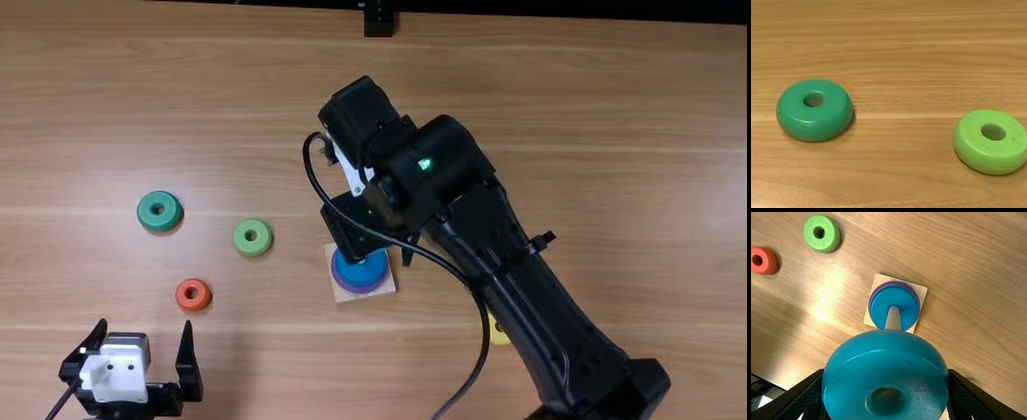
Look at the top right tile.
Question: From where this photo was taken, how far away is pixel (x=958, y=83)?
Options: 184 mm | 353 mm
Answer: 353 mm

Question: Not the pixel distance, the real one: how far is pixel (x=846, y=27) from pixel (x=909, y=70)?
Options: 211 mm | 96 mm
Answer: 96 mm

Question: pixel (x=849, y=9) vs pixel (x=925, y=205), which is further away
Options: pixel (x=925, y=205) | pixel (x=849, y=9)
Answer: pixel (x=849, y=9)

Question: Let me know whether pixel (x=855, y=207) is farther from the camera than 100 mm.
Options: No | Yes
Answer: Yes

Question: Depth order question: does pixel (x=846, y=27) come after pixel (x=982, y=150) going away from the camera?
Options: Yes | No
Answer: Yes

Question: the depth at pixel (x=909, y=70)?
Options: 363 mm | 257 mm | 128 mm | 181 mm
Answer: 363 mm

